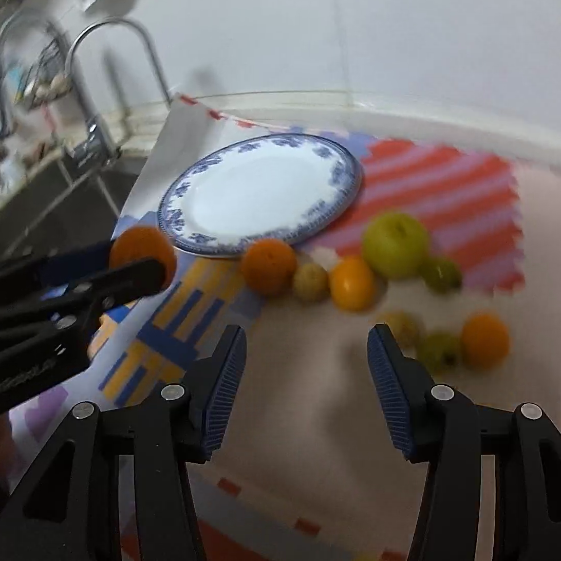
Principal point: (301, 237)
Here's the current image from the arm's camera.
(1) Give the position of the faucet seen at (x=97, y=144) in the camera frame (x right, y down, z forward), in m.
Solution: [-0.421, -0.205, 0.512]
